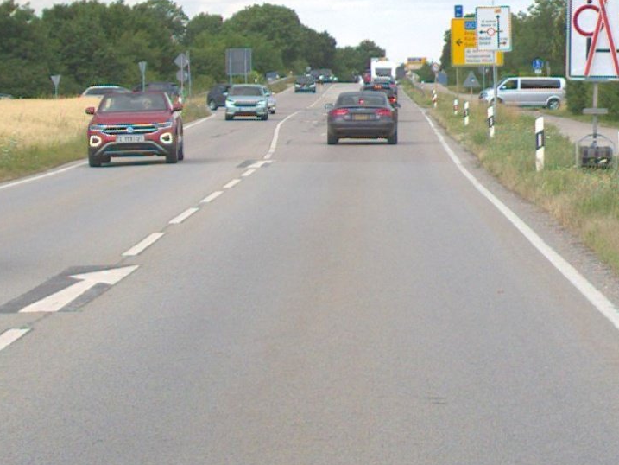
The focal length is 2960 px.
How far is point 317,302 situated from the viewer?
20.4m

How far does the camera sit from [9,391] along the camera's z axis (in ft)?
47.7

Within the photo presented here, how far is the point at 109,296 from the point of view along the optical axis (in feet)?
67.8

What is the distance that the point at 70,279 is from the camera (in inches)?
903

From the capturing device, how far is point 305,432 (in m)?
12.8

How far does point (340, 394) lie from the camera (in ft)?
47.4

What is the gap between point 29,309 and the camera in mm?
19932

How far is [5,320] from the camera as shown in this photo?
19.1 meters

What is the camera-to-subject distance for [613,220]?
95.5 feet
